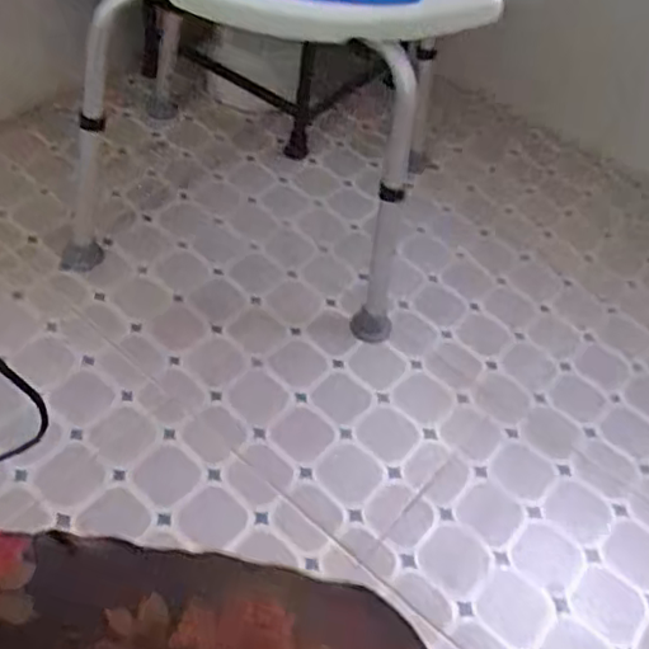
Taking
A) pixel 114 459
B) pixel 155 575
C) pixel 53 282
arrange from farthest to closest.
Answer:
pixel 53 282 → pixel 114 459 → pixel 155 575

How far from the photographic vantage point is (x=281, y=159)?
4.271 feet

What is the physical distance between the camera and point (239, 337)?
40.42 inches

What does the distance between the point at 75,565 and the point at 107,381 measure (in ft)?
2.123

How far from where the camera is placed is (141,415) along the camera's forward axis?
93.4 cm

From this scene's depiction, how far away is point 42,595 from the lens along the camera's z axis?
337 millimetres

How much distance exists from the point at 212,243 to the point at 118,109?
0.426m

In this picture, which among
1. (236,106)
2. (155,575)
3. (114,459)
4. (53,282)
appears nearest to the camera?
(155,575)

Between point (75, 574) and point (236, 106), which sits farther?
point (236, 106)

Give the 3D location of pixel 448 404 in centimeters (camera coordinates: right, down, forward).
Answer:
(16.3, 10.4, 99.4)

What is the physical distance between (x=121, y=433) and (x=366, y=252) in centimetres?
48.3

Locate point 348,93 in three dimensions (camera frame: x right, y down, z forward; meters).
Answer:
(0.043, -0.418, 1.337)

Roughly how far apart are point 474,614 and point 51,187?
34.79 inches

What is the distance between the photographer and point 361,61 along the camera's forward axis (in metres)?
1.235

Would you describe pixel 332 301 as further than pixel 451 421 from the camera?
Yes

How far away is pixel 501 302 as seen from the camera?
3.681ft

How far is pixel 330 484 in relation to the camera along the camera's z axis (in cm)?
89.9

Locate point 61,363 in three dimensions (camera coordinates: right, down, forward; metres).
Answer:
(-0.347, 0.051, 0.986)

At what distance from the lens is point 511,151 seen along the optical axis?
133.2cm

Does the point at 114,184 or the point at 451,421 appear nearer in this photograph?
the point at 451,421

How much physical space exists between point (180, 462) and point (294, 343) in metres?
0.227

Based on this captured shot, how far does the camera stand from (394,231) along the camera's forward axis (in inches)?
47.67

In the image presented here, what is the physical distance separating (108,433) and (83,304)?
0.224m
